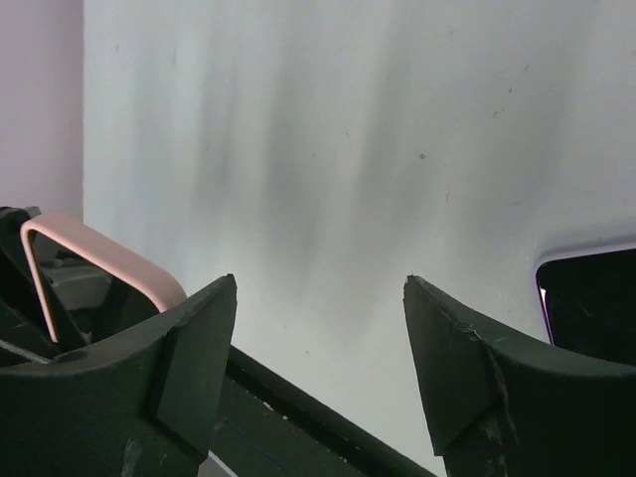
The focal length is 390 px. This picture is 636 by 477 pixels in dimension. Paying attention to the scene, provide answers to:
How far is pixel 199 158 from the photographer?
451 millimetres

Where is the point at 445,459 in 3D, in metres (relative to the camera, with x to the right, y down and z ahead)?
(0.033, 0.058, 0.102)

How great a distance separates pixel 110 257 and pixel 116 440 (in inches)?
3.33

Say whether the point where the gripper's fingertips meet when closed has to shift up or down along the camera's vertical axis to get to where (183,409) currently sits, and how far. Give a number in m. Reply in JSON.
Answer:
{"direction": "down", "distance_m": 0.025}

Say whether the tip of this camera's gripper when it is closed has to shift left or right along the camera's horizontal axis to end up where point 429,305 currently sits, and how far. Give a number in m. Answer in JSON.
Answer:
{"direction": "right", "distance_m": 0.032}

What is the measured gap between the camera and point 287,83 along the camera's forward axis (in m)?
0.36

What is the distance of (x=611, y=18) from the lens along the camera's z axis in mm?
216

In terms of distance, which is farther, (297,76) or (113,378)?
(297,76)

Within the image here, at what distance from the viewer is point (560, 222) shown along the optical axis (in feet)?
0.79

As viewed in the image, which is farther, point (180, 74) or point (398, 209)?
point (180, 74)

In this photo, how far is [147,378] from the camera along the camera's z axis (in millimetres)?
76

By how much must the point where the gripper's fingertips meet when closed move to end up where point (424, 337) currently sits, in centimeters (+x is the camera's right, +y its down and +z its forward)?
(3.3, 1.3, -3.1)

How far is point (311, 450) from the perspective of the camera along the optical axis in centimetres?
39.1

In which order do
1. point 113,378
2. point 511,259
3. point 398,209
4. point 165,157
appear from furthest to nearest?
point 165,157, point 398,209, point 511,259, point 113,378

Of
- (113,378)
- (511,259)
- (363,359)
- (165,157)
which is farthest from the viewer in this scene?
(165,157)

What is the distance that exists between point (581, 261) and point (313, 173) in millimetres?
218

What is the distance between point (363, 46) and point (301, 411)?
351mm

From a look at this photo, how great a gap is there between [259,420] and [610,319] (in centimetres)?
35.5

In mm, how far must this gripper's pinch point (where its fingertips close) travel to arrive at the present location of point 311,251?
217

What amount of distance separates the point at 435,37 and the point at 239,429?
1.471 ft

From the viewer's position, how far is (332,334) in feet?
1.19

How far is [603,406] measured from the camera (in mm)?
48

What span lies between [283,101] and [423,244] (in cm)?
18.8

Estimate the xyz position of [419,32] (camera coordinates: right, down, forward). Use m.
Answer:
(0.071, -0.152, 0.281)

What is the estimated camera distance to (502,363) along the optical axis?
7.1cm

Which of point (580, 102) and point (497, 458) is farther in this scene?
point (580, 102)

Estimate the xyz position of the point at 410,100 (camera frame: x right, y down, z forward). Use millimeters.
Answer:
(66, -105, 291)
